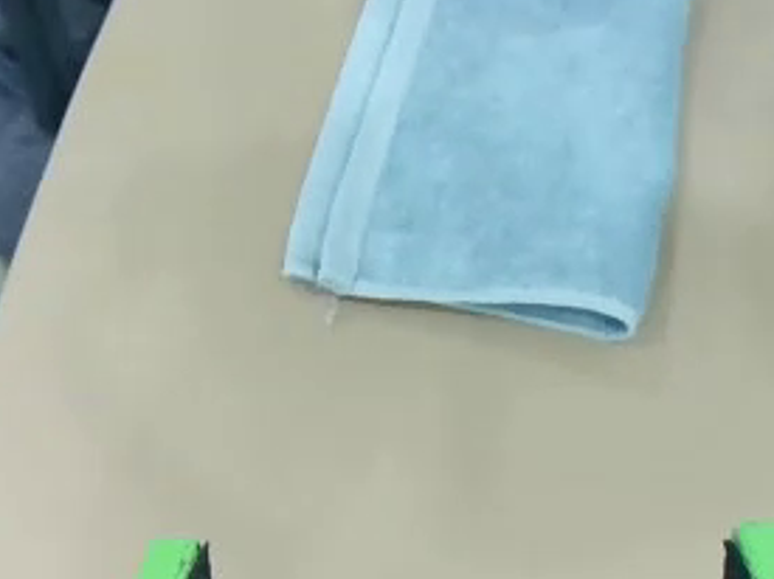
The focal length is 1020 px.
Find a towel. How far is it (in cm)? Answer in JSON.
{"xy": [491, 172], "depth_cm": 51.4}
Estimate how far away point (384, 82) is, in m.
0.539
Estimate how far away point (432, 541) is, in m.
0.432
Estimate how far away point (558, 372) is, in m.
0.472
